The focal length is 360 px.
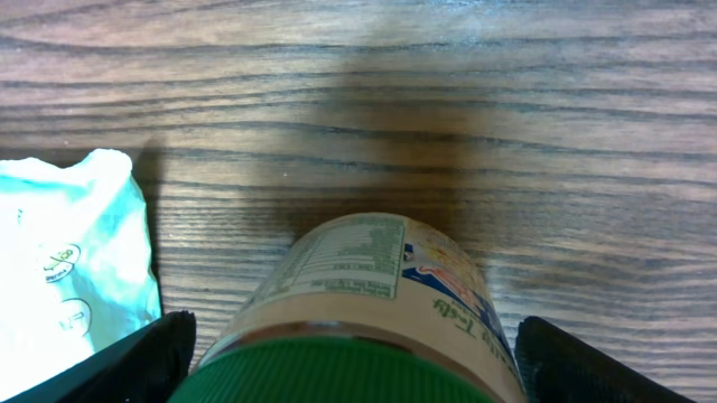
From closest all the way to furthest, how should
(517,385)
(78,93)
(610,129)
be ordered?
(517,385), (610,129), (78,93)

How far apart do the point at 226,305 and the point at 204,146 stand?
56mm

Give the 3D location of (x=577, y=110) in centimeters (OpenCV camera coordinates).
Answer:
(5.8, -2.3, 9.4)

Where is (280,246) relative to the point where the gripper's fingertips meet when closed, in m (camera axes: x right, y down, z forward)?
(-0.024, -0.020, 0.024)

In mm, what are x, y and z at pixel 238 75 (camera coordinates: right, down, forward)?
(-34, -36, 106)

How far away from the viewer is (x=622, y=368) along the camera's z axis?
0.212ft

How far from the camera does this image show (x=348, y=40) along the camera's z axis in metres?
0.10

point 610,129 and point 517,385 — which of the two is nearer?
point 517,385

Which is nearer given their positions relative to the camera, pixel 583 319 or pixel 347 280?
pixel 347 280

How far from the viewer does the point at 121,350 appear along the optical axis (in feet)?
0.23

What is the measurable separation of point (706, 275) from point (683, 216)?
19 millimetres

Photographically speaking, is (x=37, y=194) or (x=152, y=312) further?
(x=152, y=312)

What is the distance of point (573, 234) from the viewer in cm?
10.3

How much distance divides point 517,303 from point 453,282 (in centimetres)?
4.3

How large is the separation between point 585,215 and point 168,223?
13.0 centimetres

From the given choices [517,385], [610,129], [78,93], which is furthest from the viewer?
[78,93]

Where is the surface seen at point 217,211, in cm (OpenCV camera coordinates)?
(-4.5, 0.4, 11.9)

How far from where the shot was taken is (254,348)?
60 millimetres

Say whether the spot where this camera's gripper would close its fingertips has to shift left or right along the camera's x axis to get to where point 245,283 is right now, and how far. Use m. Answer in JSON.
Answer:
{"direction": "left", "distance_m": 0.037}

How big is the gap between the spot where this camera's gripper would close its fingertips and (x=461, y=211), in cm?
4.6

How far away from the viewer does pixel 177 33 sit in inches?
4.14

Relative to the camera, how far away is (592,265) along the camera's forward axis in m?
0.10

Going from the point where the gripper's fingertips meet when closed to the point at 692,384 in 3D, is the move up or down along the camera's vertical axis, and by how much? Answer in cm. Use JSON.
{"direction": "down", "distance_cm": 2.1}

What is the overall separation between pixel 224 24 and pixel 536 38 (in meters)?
0.08

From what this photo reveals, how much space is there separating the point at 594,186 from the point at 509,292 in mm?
39

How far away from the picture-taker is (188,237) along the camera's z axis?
4.87 inches

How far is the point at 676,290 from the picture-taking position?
10.2 centimetres
